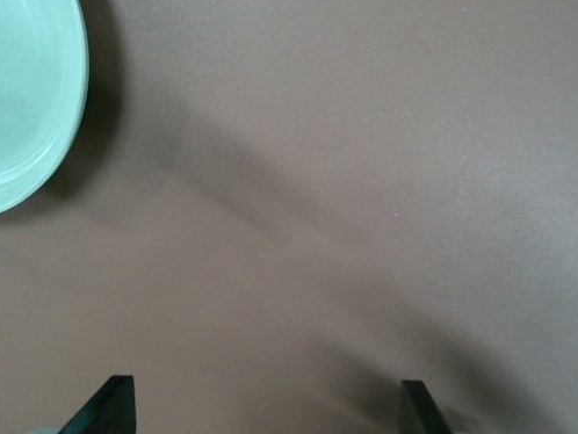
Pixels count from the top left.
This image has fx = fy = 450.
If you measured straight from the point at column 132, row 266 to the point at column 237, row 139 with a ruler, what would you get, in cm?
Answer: About 10.9 cm, straight-line.
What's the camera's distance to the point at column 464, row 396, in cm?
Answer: It's 30.1 cm away.
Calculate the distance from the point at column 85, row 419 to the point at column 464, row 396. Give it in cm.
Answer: About 26.3 cm.
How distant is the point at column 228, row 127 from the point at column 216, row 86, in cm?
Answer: They're about 2.4 cm apart.
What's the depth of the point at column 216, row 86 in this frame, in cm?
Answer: Roughly 26.2 cm.
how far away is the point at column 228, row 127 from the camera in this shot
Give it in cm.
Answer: Looks like 26.7 cm.
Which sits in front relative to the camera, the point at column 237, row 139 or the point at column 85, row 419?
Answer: Going with the point at column 85, row 419.
